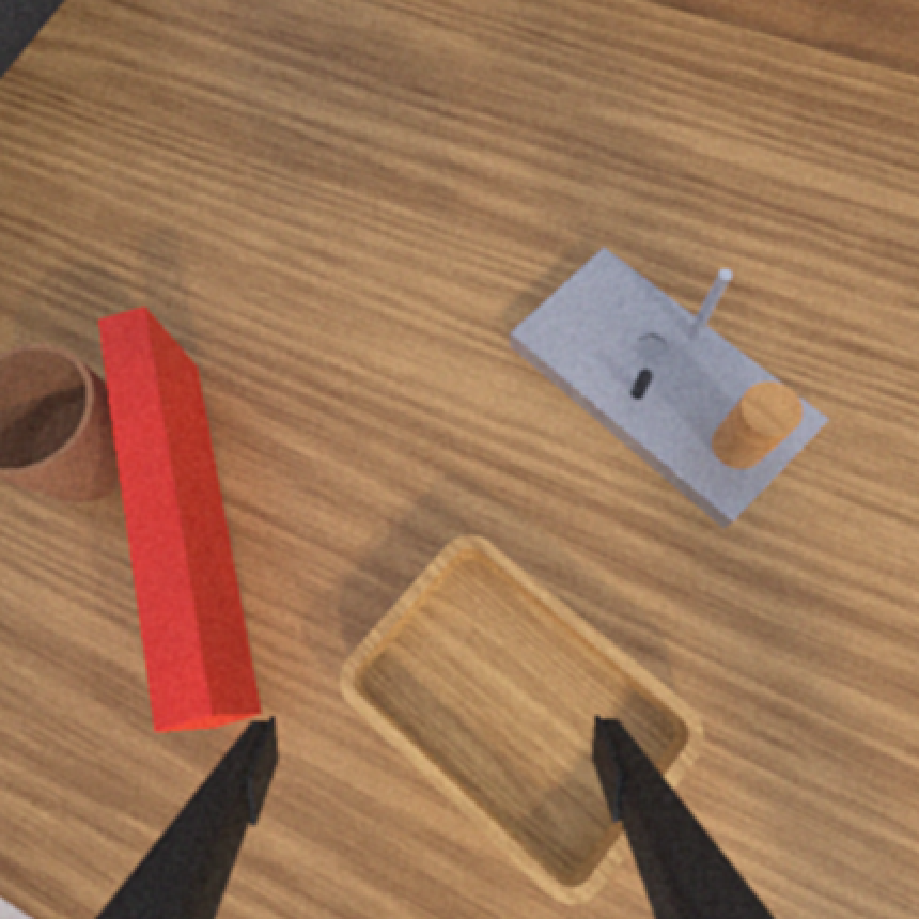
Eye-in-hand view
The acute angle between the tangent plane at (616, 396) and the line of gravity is 90 deg.
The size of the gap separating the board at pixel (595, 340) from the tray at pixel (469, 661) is 7.9 cm.
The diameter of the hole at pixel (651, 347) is 1.5 cm.
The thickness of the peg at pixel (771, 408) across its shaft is 2.4 cm.
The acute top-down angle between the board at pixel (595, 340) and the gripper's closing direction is 46 deg.
